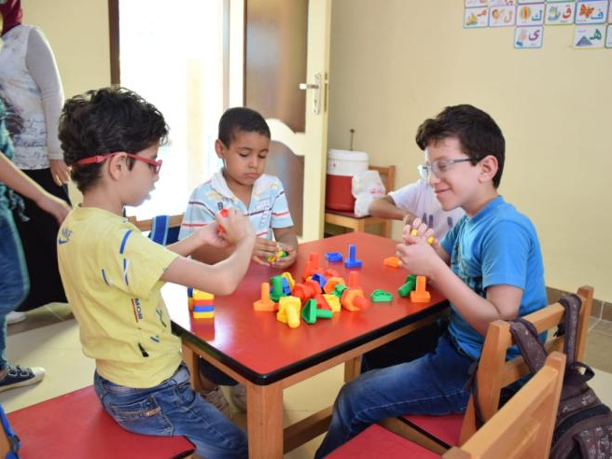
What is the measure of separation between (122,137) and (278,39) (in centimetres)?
305

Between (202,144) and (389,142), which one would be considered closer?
(389,142)

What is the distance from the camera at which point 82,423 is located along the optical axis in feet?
4.08

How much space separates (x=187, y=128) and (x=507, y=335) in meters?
5.36

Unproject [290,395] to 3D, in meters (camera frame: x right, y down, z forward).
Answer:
(-0.06, 0.69, 2.32)

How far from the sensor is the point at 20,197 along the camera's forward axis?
2434 millimetres

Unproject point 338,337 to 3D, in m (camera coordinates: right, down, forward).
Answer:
(0.07, 0.24, 1.23)

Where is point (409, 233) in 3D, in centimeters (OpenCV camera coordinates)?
(29, 1, 156)

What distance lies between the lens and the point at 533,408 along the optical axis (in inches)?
30.3

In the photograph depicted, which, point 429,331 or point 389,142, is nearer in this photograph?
point 429,331

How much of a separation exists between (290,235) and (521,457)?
130cm

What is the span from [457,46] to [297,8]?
114cm

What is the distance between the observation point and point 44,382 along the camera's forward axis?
2370 mm

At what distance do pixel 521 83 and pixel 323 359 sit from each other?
9.07 feet

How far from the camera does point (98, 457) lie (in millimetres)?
1125

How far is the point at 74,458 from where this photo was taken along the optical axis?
1.12 m

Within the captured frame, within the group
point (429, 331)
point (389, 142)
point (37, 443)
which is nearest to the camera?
point (37, 443)

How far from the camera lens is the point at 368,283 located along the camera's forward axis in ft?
5.25

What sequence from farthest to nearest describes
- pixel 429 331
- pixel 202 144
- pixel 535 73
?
pixel 202 144
pixel 535 73
pixel 429 331

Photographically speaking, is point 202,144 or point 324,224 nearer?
point 324,224

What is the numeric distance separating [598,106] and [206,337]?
2764 mm

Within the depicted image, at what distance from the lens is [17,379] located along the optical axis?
2.32m

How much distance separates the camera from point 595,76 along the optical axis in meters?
3.04
